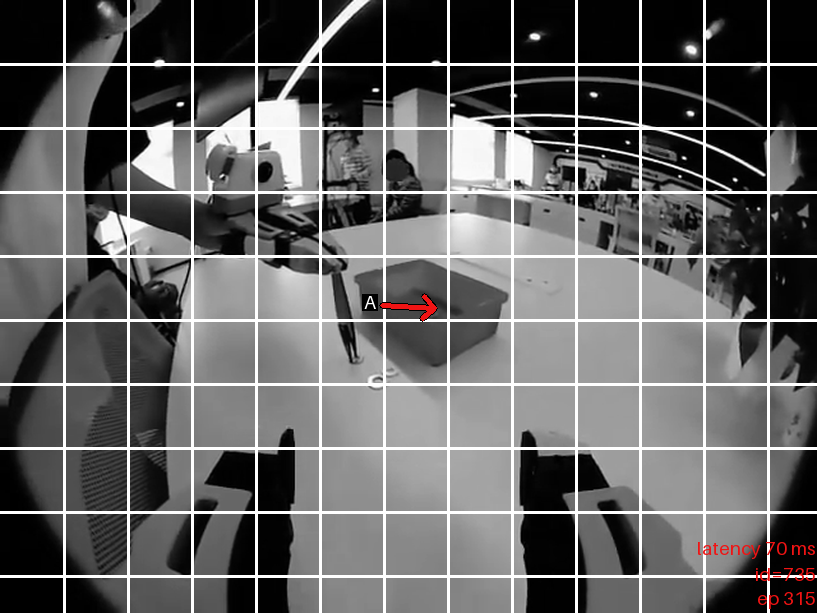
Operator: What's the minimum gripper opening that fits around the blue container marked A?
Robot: around 18.3 cm
